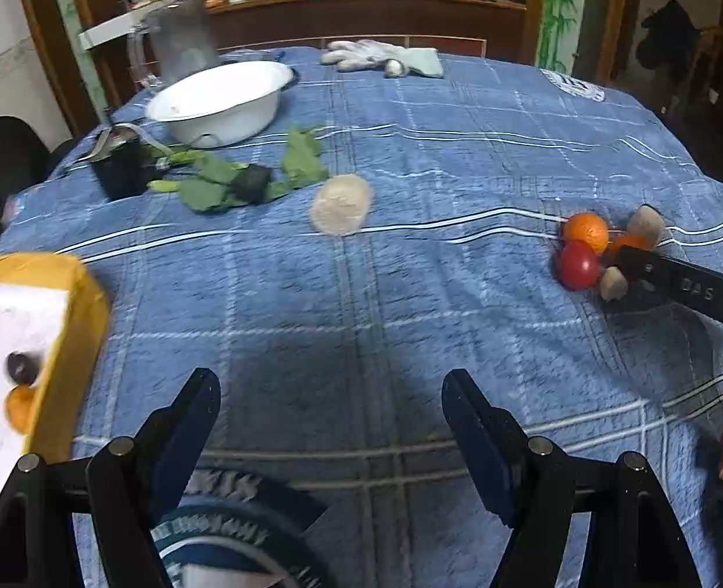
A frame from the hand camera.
the spot at pixel (559, 125) distance from lens (centimeters)	35
depth at the spot at pixel (249, 115) (centimeters)	29
closer one (the spot at pixel (177, 20), the spot at pixel (232, 573))	spot at pixel (232, 573)
